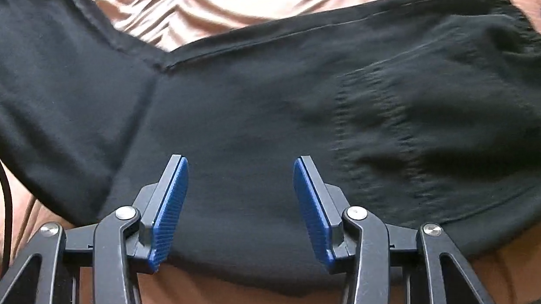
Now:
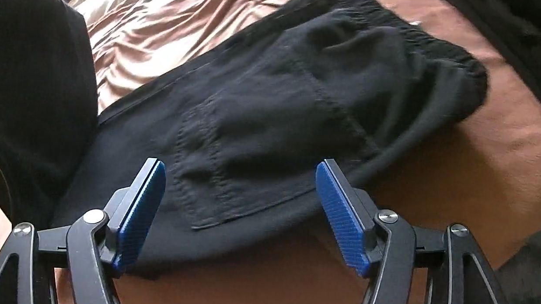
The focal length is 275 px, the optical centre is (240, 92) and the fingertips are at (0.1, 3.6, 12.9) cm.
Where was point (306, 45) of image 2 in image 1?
[488, 41]
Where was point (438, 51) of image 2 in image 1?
out of view
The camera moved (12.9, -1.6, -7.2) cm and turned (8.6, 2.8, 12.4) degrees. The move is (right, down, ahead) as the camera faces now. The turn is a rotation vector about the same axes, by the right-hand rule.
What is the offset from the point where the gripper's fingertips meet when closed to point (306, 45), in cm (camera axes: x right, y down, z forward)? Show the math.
In image 1: (488, 41)
Lens distortion: too large to triangulate
Depth: about 24.0 cm
Right of the camera: about 6.0 cm
Down from the camera: about -4.2 cm
From the fingertips = (right, down, depth) - fingertips = (6.0, -4.2, 24.0) - (0.1, 3.6, 12.9) = (5.9, -7.8, 11.1) cm
Would closing now pinch that exact spot? no
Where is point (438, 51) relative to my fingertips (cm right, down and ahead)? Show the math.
In image 1: out of view, so can't triangulate
Depth: about 16.0 cm
Right of the camera: about 14.5 cm
Down from the camera: about -3.0 cm
From the fingertips = (right, down, depth) - fingertips = (14.5, -3.0, 16.0) - (0.1, 3.6, 12.9) = (14.4, -6.6, 3.1) cm
Would closing now pinch that exact spot? no
